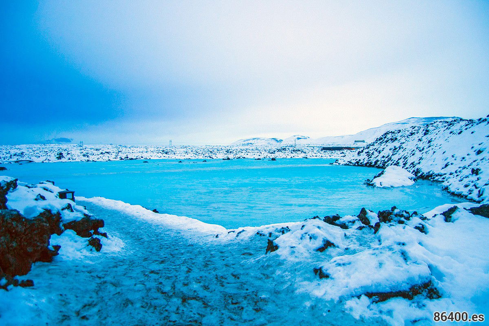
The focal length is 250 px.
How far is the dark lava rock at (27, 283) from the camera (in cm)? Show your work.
Edges: (18, 283), (33, 282)
Real size ≈ 23.1 cm
Size in pixels = √((33 - 18)² + (283 - 282)²) = 15 px
Distance = focal length · real size / size in pixels = 250 · 23.1 / 15 = 385.0 cm
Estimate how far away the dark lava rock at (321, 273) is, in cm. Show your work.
Edges: (313, 269), (329, 277)
Real size ≈ 30.2 cm
Size in pixels = √((329 - 313)² + (277 - 269)²) = 18 px
Distance = focal length · real size / size in pixels = 250 · 30.2 / 18 = 419.4 cm
